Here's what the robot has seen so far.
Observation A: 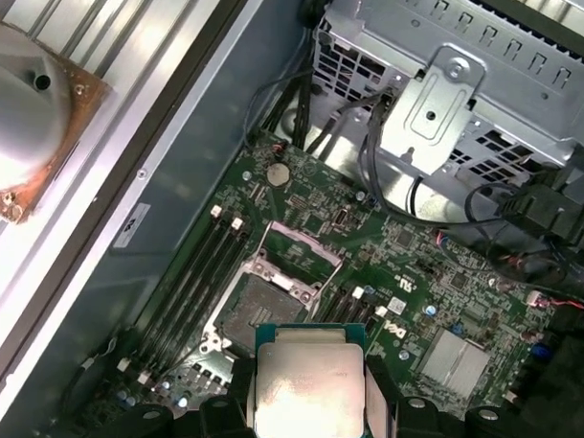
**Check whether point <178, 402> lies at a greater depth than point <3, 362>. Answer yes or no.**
Yes.

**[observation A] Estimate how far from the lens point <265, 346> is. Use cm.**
The distance from the camera to point <265, 346> is 15 cm.

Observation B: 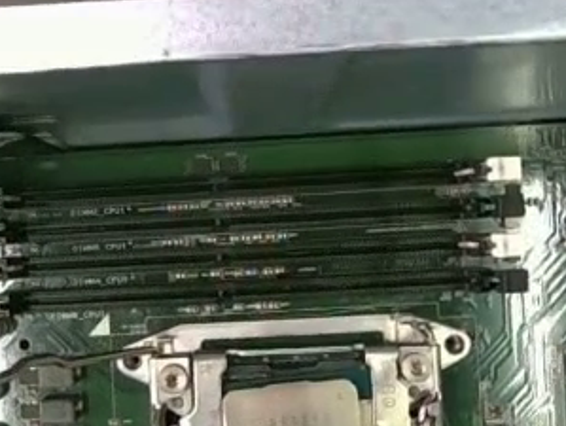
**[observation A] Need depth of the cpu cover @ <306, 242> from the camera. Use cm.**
Looking through the camera, the cpu cover @ <306, 242> is about 33 cm away.

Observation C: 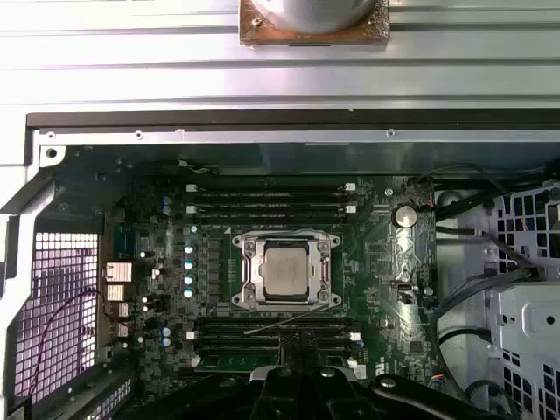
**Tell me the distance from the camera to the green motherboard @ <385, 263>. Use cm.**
From the lens, the green motherboard @ <385, 263> is about 33 cm away.

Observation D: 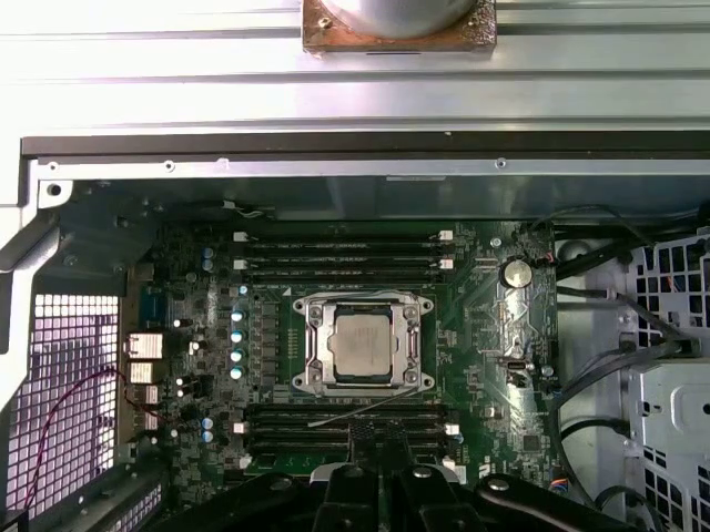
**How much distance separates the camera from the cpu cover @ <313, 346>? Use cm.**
The range from the camera to the cpu cover @ <313, 346> is 32 cm.

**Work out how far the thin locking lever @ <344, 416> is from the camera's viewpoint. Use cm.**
From where the picture was taken, the thin locking lever @ <344, 416> is about 32 cm away.

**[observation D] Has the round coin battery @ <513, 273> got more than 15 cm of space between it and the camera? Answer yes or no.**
Yes.

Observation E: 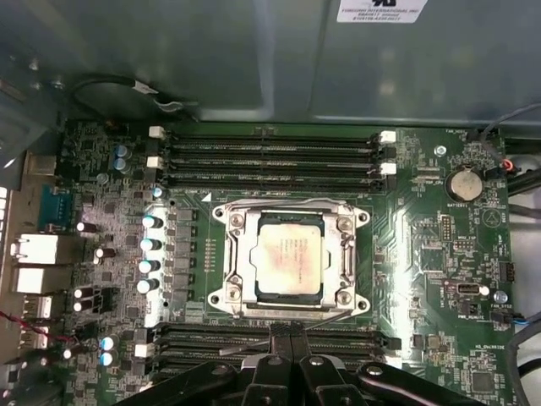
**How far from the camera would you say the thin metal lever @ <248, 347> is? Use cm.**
The camera is separated from the thin metal lever @ <248, 347> by 21 cm.

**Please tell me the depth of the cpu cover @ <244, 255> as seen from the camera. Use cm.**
Seen from the camera, the cpu cover @ <244, 255> lies at a depth of 21 cm.

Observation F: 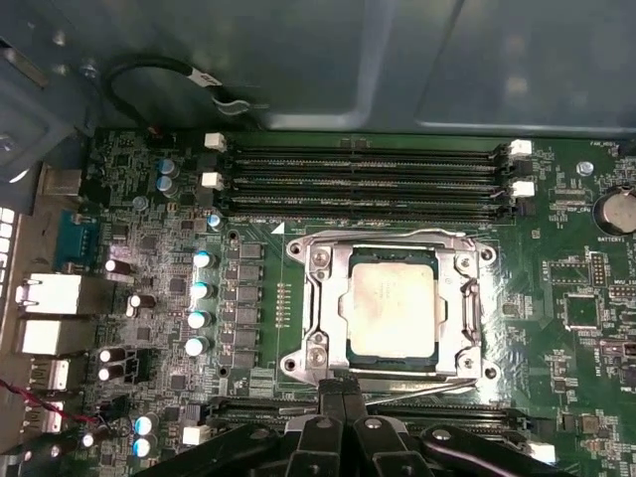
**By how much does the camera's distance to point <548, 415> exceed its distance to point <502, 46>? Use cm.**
Behind point <502, 46>, at a greater camera distance, sits point <548, 415>, by 4 cm.

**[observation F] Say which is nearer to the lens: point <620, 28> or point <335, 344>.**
Looking at point <620, 28> and point <335, 344>, the camera sits closer to point <620, 28>.

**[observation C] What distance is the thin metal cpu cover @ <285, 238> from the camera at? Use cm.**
The camera's distance to the thin metal cpu cover @ <285, 238> comes out to 33 cm.

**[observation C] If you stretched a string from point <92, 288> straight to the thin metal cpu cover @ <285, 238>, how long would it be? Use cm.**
The real-world distance between point <92, 288> and the thin metal cpu cover @ <285, 238> is approximately 17 cm.

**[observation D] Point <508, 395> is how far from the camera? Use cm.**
Looking through the camera, point <508, 395> is about 32 cm away.

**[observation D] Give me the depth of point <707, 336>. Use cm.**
The range from the camera to point <707, 336> is 26 cm.

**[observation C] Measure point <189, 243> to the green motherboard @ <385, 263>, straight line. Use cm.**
A string stretched from point <189, 243> to the green motherboard @ <385, 263> would measure 19 cm.

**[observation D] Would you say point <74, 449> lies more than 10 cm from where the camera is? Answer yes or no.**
Yes.

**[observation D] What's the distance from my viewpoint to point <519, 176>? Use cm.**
The camera is separated from point <519, 176> by 18 cm.

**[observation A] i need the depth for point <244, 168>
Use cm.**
Relative to the camera, point <244, 168> sits at a depth of 34 cm.

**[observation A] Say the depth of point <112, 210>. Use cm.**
Point <112, 210> lies at roughly 18 cm from the camera.

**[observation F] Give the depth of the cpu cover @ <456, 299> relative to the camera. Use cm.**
The cpu cover @ <456, 299> is at a depth of 18 cm.

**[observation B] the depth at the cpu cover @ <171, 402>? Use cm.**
Seen from the camera, the cpu cover @ <171, 402> lies at a depth of 22 cm.

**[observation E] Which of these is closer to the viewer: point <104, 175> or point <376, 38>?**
Of point <104, 175> and point <376, 38>, the camera is closer to point <376, 38>.

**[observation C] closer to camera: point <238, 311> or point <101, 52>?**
Of point <101, 52> and point <238, 311>, the one nearer the lens is point <101, 52>.

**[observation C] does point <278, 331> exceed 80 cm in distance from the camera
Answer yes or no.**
No.

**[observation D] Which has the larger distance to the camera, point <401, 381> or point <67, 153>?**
Between point <401, 381> and point <67, 153>, the greater distance from the camera belongs to point <401, 381>.

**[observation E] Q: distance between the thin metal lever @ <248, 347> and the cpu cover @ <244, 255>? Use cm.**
Straight-line distance, the thin metal lever @ <248, 347> to the cpu cover @ <244, 255>: 6 cm.

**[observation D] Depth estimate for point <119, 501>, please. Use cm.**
Seen from the camera, point <119, 501> lies at a depth of 27 cm.

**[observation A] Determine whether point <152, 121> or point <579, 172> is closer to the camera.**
In the comparison between point <152, 121> and point <579, 172>, the closer to the camera is point <152, 121>.

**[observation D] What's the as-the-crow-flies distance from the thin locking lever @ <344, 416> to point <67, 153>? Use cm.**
The straight-line distance between the thin locking lever @ <344, 416> and point <67, 153> is 23 cm.

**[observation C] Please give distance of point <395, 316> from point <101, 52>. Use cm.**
The direct distance between point <395, 316> and point <101, 52> works out to 32 cm.

